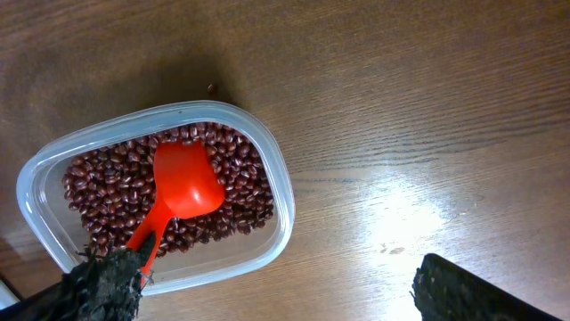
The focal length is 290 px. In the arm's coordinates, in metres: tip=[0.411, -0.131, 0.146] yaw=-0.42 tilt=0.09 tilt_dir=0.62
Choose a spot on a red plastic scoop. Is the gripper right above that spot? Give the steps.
Red plastic scoop: at (191, 191)
Spot straight below the gripper: (277, 173)
Error right in the picture: about -0.054 m
Error up in the picture: about -0.016 m
Picture right, in the arm's axes = (cos(yaw), sin(yaw)) = (cos(-0.42), sin(-0.42)) = (0.913, -0.408)
Picture up, in the arm's axes = (-sin(yaw), cos(yaw)) = (0.408, 0.913)
Move = error right * picture right + error up * picture up = -0.054 * (0.913, -0.408) + (-0.016) * (0.408, 0.913) = (-0.056, 0.007) m
Goal = tip + move = (0.411, -0.131) + (-0.056, 0.007) = (0.355, -0.124) m
Length of the move = sqrt((-0.056)^2 + 0.007^2) = 0.056 m
Lined up (within 0.02 m)? 0.056 >= 0.02, so no
